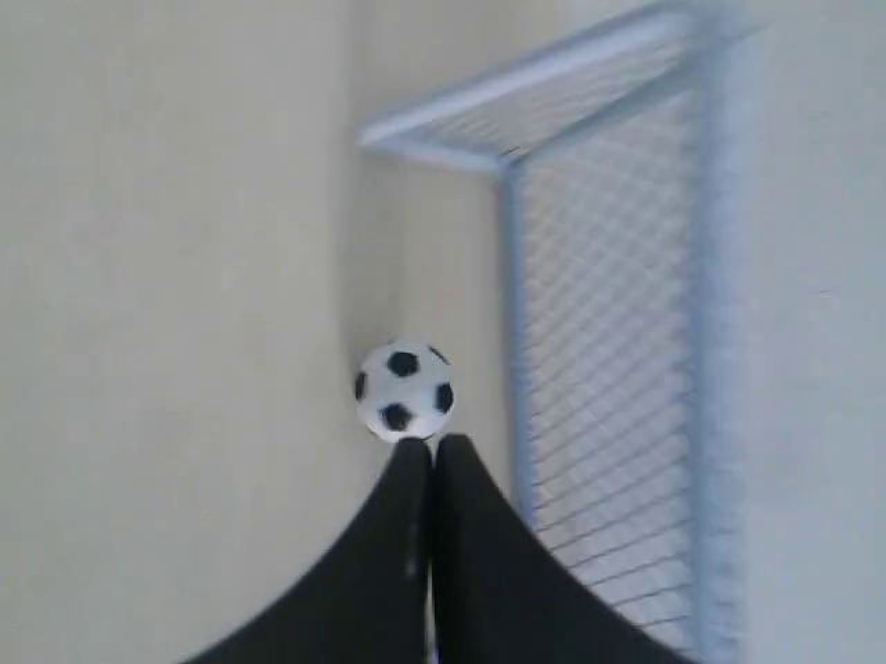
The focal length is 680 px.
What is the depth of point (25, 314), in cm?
15.8
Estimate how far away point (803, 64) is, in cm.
26.4
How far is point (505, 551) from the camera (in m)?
0.080
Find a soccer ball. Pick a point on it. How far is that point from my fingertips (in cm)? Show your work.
Where the fingertips would meet: pixel (438, 485), depth ≈ 12.0 cm
Soccer ball: pixel (403, 392), depth ≈ 20.3 cm
Ahead = object depth - fingertip depth = 20.3 - 12.0 = 8.3 cm
Right of the fingertips ≈ -1.1 cm
Down from the fingertips ≈ -0.6 cm
Straight-line distance = sqrt(ahead^2 + right^2 + down^2) = sqrt(8.3^2 + (-1.1)^2 + (-0.6)^2) = 8.4 cm
